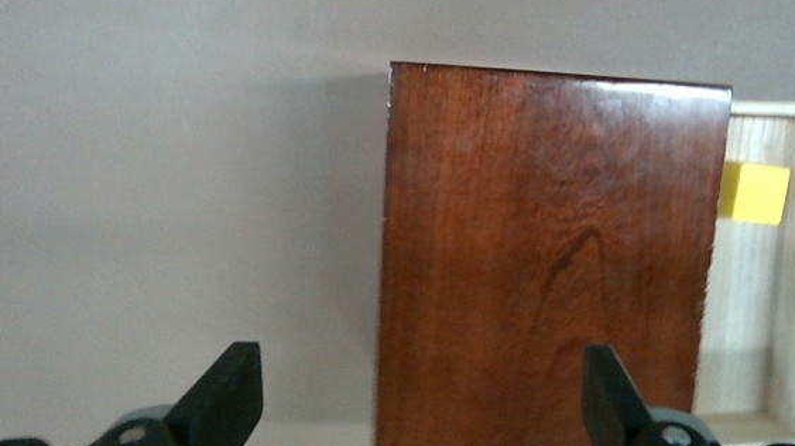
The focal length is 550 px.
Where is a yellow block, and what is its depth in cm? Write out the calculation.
Position in the image: (754, 188)
Endpoints: (750, 220), (757, 164)
Size in the image = sqrt((757 - 750)^2 + (220 - 164)^2) = 56 px
Physical size: about 4.9 cm
Depth = focal length * physical size / size in the image = 550 * 4.9 / 56 = 48.1 cm
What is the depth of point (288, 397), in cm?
62.8
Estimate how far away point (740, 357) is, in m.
0.542
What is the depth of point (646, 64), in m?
0.619
